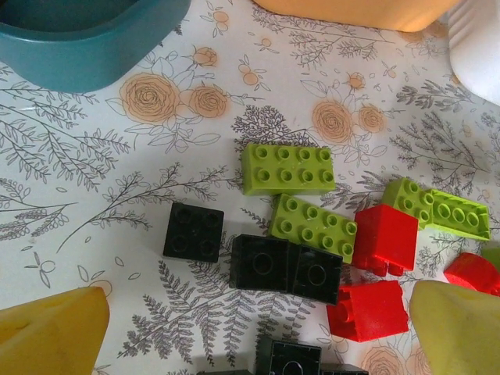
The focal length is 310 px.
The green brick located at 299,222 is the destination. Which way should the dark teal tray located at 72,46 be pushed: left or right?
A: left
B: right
B
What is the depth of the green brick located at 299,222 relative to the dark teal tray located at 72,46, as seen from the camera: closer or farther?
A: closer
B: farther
B
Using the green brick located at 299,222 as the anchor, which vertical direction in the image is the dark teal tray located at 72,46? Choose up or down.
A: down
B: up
B
